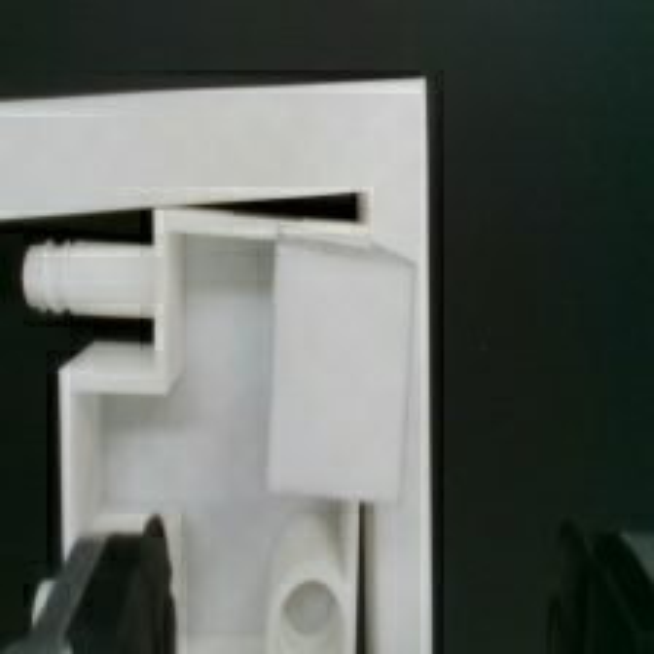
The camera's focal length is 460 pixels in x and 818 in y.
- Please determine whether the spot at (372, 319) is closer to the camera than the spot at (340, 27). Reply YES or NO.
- YES
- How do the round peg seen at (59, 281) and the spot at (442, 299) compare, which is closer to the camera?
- the round peg seen at (59, 281)
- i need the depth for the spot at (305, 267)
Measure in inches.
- approximately 3.8 in
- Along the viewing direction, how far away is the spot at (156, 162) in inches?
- approximately 5.9 in
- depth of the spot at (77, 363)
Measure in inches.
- approximately 6.3 in
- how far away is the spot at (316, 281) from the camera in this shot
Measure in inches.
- approximately 3.8 in
